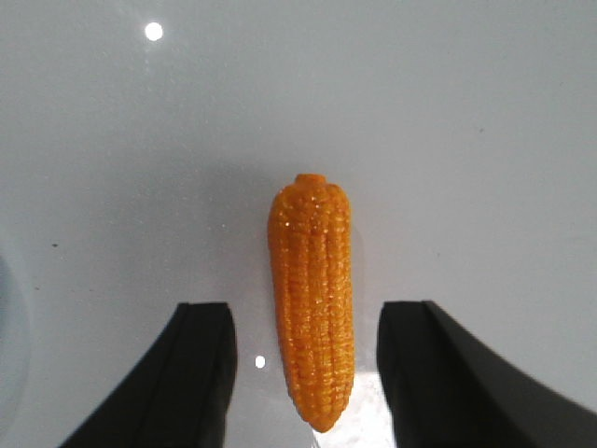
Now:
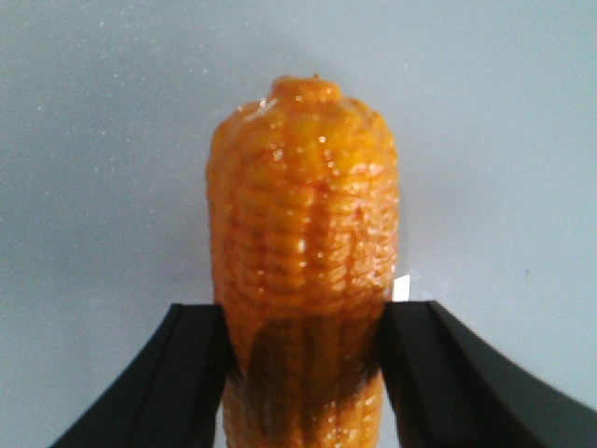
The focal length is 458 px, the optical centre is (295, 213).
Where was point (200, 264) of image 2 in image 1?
[265, 252]
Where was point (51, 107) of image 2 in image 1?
[207, 180]
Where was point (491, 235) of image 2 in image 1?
[404, 243]
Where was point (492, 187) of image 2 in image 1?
[403, 220]
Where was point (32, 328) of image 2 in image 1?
[184, 281]
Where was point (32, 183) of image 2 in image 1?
[194, 212]
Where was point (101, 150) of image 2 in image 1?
[225, 199]
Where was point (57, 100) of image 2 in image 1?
[209, 177]
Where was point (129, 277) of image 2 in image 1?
[232, 258]
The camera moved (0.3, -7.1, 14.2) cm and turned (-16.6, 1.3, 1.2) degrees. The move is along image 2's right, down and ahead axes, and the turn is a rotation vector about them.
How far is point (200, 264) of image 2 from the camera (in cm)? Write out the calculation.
In image 1: (265, 252)
Lens distortion: small
Without the rotation = (265, 252) rotated by (16.6, -1.3, -1.2) degrees = (253, 119)
Disparity in y = 119 − 264 = -145 px
Pixels from centre = 119 − 213 = -94 px
Depth = (focal length × move down − pixels from centre × move ahead) ÷ disparity = (458 × (-7.1) − (-94) × 14.2) ÷ (-145) = (-3251.8 − (-1334.8)) ÷ (-145) = -1917 ÷ (-145) = 13.2 cm
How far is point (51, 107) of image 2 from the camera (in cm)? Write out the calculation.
In image 1: (207, 180)
Lens distortion: small
Without the rotation = (207, 180) rotated by (16.6, -1.3, -1.2) degrees = (188, 41)
Disparity in x = 188 − 51 = 137 px
Pixels from centre = 188 − 295 = -107 px
Depth = (focal length × move right − pixels from centre × move ahead) ÷ disparity = (458 × 0.3 − (-107) × 14.2) ÷ 137 = (137.4 − (-1519.4)) ÷ 137 = 1656.8 ÷ 137 = 12.1 cm
